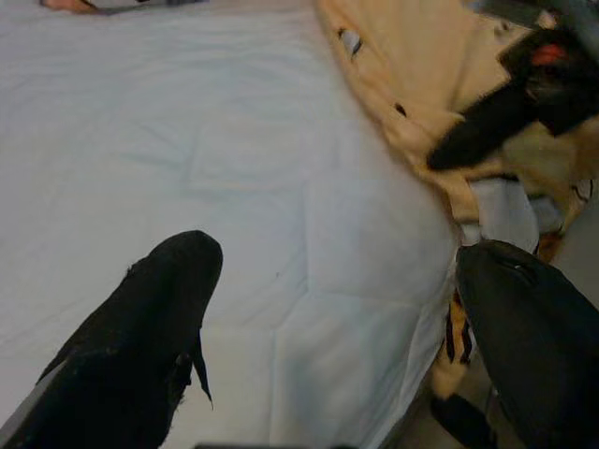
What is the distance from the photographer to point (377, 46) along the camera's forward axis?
313 millimetres

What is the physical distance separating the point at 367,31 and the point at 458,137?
136 mm

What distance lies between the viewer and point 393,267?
0.825ft

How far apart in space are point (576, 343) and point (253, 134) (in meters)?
0.278

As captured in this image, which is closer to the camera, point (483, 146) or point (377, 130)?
point (483, 146)

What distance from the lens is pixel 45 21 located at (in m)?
0.496

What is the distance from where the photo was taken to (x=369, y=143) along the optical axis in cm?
28.7

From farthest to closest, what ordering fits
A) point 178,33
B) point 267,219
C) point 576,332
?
point 178,33 → point 267,219 → point 576,332

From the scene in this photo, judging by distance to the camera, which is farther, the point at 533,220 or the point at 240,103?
the point at 240,103

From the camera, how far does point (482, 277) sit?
8.9 cm

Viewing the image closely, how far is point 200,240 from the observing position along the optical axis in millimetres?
92

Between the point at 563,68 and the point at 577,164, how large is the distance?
0.569 ft

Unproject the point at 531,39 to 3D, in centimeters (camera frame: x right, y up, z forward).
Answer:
(12.3, 10.2, 20.6)

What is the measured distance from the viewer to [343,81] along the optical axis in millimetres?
329

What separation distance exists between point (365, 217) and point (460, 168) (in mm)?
74

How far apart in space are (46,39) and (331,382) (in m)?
0.522

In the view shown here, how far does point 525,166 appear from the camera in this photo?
29.8 centimetres

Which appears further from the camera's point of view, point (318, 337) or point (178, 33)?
point (178, 33)

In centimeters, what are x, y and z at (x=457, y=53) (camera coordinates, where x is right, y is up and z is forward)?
(12.4, 14.2, 30.9)

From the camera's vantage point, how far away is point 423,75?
0.971 feet

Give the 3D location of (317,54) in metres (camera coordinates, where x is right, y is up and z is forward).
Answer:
(0.013, 0.163, 0.359)

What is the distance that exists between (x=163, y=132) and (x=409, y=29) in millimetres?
227

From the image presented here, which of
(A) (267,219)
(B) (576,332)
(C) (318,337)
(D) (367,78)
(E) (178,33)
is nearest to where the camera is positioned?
(B) (576,332)
